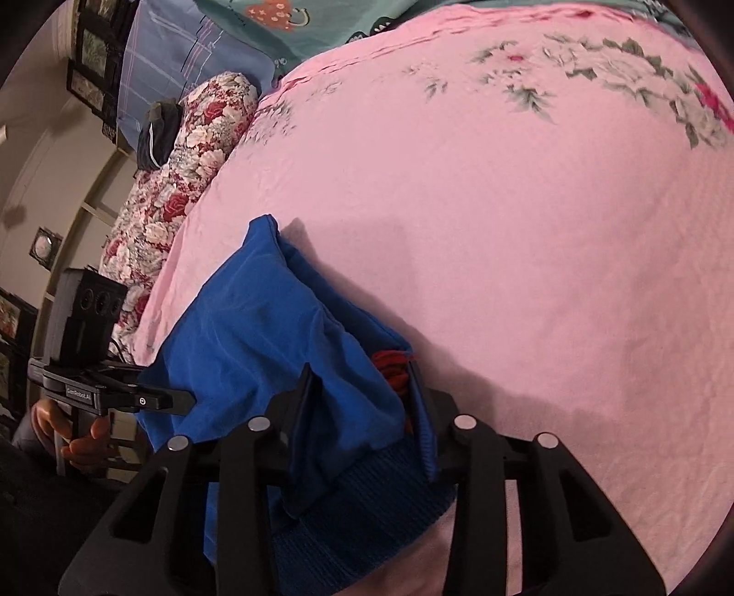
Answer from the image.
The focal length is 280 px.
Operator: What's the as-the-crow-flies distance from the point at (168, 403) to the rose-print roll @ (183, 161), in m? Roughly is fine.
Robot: 0.61 m
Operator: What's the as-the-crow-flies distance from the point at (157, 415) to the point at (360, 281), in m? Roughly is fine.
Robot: 0.18 m
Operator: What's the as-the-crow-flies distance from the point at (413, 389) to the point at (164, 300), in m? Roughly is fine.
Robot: 0.49 m
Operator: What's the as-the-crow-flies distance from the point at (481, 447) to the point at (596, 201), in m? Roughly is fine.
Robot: 0.14 m
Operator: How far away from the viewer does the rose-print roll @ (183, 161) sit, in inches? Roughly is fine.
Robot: 20 in
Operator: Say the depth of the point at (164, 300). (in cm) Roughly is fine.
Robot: 41 cm
